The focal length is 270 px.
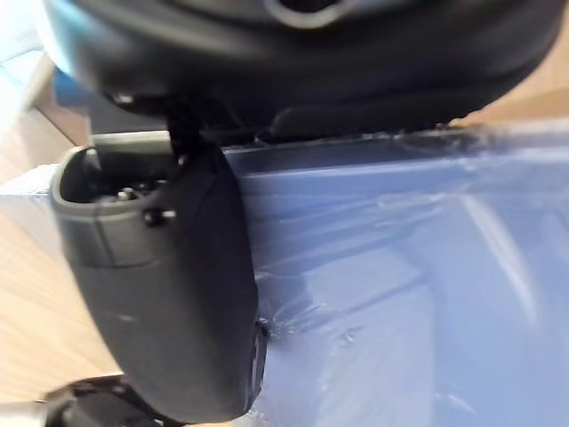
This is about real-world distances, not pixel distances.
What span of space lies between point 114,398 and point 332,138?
312 mm

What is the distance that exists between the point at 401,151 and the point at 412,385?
0.087 m

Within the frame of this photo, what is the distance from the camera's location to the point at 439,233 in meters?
0.078

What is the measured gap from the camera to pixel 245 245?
69 millimetres

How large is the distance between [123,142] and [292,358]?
96 millimetres

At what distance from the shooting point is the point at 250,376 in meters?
0.089

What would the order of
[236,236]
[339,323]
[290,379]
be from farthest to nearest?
1. [290,379]
2. [339,323]
3. [236,236]

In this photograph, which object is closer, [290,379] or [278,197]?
[278,197]

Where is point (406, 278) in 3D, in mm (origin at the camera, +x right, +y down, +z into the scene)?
(34, 18, 77)

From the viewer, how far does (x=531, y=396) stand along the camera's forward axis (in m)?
0.103

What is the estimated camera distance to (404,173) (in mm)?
74

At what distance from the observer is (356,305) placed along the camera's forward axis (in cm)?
8.1

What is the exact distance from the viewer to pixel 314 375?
110mm

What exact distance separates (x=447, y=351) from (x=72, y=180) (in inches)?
4.98

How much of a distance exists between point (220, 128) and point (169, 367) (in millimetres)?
56

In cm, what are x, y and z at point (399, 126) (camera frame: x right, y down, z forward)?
(2.4, -2.0, 5.9)

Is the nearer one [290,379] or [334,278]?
[334,278]

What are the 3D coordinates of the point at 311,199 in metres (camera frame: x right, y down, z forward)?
(0.007, -0.005, 0.082)

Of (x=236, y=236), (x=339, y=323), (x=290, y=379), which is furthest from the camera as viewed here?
(x=290, y=379)

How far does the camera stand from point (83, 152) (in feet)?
0.205

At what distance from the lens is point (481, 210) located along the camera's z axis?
7.1 centimetres

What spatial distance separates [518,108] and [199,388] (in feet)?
0.641
